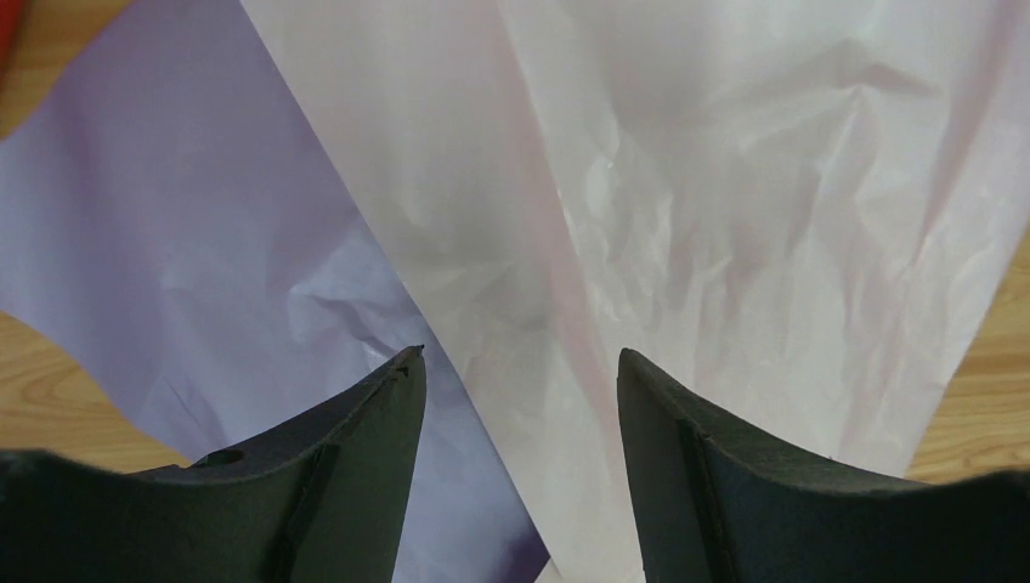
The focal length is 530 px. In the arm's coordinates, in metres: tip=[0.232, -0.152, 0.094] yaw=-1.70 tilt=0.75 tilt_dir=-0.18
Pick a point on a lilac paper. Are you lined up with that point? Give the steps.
Lilac paper: at (194, 266)
Spot straight below the gripper: (510, 310)
Offset right in the picture ≈ -0.137 m
Offset up in the picture ≈ 0.019 m
Picture right, in the arm's axes = (cos(yaw), sin(yaw)) = (cos(-1.70), sin(-1.70)) = (-0.129, -0.992)
Picture up, in the arm's axes = (-sin(yaw), cos(yaw)) = (0.992, -0.129)
Move = offset right × picture right + offset up × picture up = -0.137 × (-0.129, -0.992) + 0.019 × (0.992, -0.129) = (0.037, 0.133) m
Goal = tip + move = (0.232, -0.152) + (0.037, 0.133) = (0.269, -0.019) m
Length of the move = √(0.037² + 0.133²) = 0.138 m
Lined up (within 0.02 m)? 0.138 ≥ 0.02, so no
